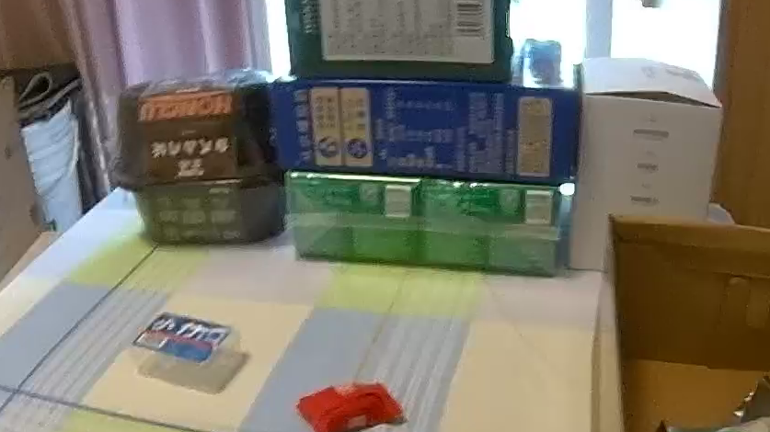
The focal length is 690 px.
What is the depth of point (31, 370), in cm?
56.7
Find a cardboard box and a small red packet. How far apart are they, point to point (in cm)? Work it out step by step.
Cardboard box: at (718, 304), depth ≈ 47.4 cm
Small red packet: at (335, 412), depth ≈ 47.7 cm
Difference in the image plane ≈ 29.9 cm
Depth difference = 47.7 − 47.4 = 0.3 cm
Straight-line distance = √(difference in the image plane² + depth difference²) = √(29.9² + 0.3²) = 29.9 cm
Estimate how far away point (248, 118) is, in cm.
65.2
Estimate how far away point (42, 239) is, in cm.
153.9
